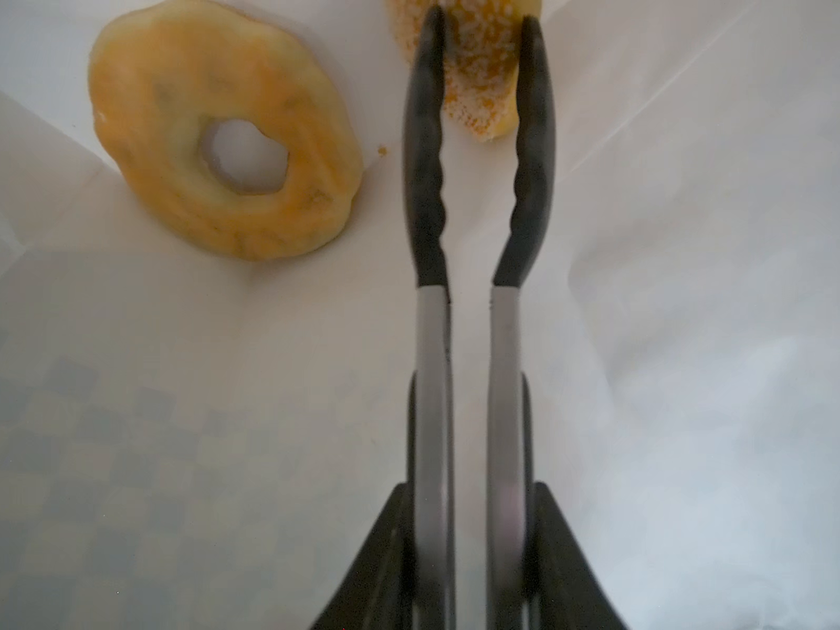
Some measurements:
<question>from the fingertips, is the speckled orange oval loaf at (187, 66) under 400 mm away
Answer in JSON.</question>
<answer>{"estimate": true}</answer>
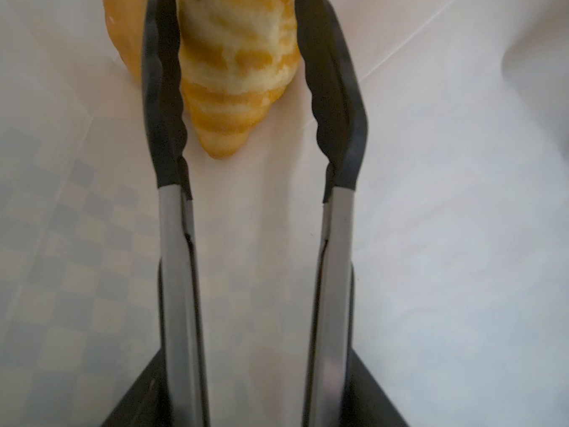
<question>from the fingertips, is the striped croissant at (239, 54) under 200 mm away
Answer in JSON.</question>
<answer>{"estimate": true}</answer>
